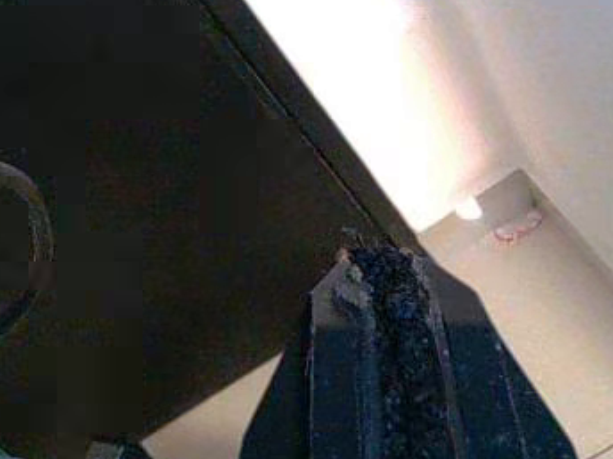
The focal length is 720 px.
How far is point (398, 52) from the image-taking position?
2.711 ft

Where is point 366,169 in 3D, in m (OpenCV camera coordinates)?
(0.075, -0.078, 0.904)

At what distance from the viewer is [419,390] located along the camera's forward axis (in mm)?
76

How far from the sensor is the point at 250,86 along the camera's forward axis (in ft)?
2.494

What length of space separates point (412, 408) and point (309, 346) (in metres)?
0.013

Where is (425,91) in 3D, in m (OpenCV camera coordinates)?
(0.145, -0.172, 0.873)

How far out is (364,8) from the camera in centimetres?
77.4

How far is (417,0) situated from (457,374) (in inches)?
29.71

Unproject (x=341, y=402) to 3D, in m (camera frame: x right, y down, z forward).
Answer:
(0.003, 0.017, 0.072)

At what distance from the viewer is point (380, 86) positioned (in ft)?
2.802

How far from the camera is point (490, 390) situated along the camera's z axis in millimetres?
77

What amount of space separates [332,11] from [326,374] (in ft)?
2.430

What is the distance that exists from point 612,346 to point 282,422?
0.998 meters

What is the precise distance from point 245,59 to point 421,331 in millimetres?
689

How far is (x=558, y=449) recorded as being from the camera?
73mm

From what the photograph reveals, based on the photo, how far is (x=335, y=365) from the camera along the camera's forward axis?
0.246 ft

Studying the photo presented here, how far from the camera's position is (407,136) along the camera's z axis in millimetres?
915
